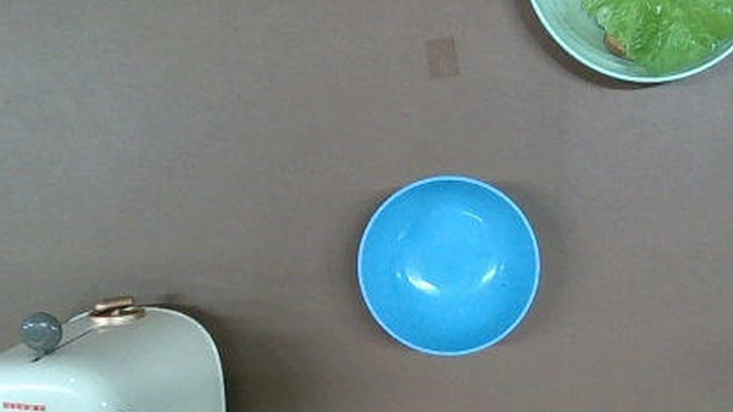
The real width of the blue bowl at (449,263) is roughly 13.6 cm.
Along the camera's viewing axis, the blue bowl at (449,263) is 54.7 cm out.
